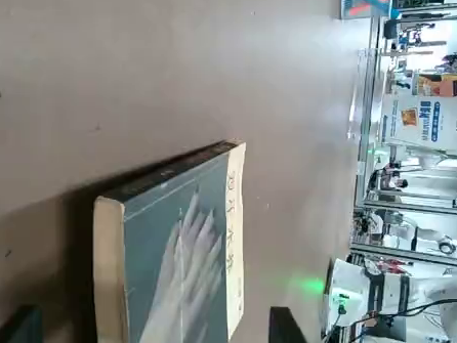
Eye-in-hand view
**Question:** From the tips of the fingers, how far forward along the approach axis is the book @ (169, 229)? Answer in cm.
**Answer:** 5 cm.

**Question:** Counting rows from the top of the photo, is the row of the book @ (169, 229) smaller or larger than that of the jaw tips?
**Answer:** Smaller.

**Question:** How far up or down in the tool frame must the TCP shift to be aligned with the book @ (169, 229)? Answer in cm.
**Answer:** Up 2 cm.

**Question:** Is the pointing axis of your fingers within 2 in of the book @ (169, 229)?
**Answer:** Yes

